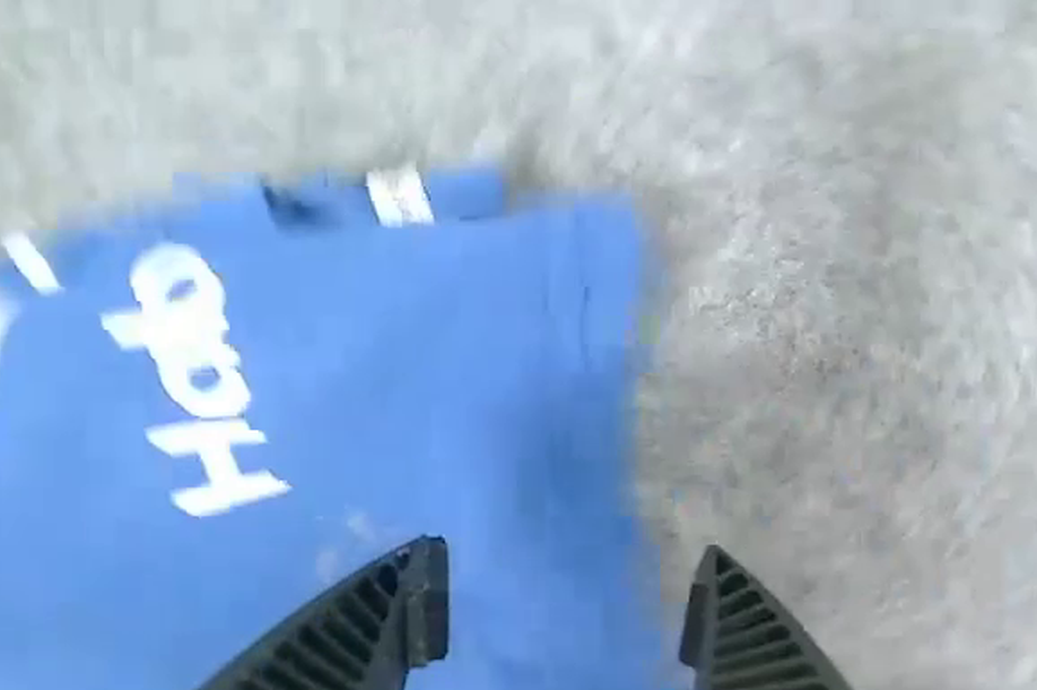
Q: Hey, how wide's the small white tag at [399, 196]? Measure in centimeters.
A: 1.2 cm.
